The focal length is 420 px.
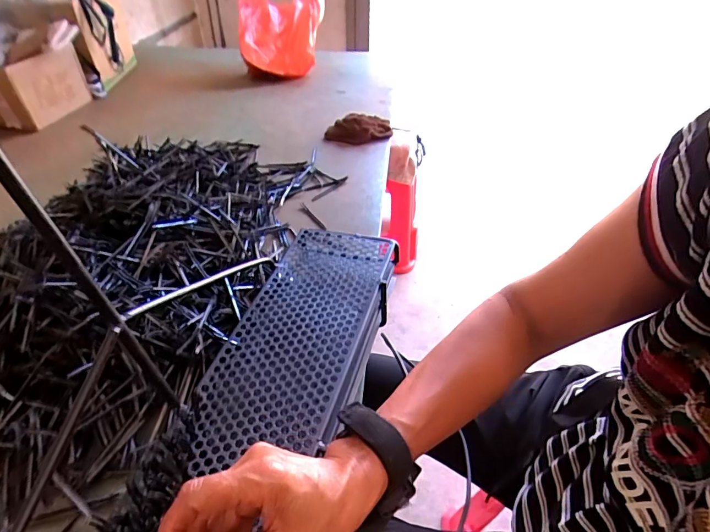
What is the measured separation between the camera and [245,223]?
64.6cm

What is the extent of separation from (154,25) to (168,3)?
0.115 metres

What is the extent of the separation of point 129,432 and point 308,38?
106.4cm

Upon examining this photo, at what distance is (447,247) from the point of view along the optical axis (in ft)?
4.267

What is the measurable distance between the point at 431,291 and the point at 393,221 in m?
0.269

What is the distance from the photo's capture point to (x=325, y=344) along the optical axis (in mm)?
459

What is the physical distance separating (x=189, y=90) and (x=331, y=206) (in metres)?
0.644

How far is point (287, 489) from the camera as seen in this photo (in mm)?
235

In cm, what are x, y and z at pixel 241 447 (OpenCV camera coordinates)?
(-10.3, 16.4, 37.7)

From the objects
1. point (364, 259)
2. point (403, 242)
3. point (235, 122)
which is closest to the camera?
point (364, 259)

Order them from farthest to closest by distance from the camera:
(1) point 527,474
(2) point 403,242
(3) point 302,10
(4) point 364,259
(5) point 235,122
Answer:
(2) point 403,242 > (3) point 302,10 > (5) point 235,122 > (4) point 364,259 > (1) point 527,474

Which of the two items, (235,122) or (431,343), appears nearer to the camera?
(235,122)

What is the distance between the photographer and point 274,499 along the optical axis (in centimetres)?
23.1

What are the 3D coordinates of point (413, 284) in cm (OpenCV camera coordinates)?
(19.7, 6.2, 139.5)

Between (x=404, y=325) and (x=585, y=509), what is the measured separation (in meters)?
0.913

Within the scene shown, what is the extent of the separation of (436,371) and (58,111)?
1.140m

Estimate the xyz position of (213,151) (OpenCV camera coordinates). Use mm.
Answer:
(-291, -235, 858)

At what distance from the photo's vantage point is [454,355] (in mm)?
339

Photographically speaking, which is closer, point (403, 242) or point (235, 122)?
point (235, 122)

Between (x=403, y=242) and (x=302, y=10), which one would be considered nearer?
(x=302, y=10)

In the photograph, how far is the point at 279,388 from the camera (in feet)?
1.386

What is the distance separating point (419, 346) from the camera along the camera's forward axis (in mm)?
1199

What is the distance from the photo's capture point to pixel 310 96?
43.90 inches
